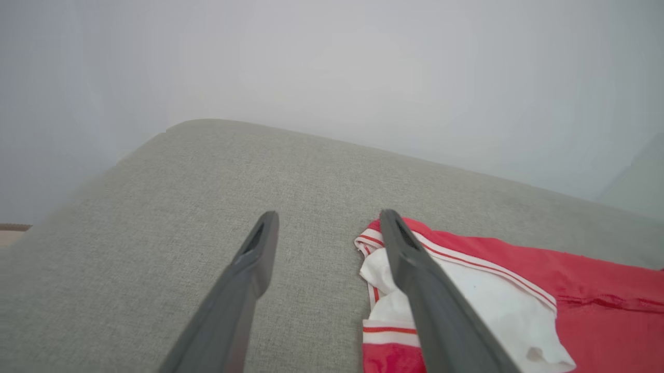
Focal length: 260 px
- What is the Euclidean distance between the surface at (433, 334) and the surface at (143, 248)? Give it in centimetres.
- Roughly 26.4 centimetres
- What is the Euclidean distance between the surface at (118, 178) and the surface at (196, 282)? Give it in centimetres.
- Roughly 20.4 centimetres
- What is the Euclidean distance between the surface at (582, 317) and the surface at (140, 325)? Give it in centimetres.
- Roughly 37.5 centimetres
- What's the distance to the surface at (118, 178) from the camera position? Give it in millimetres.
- Roughly 315 millimetres
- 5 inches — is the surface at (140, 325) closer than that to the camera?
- No
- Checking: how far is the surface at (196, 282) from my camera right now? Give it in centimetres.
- Roughly 21.3 centimetres
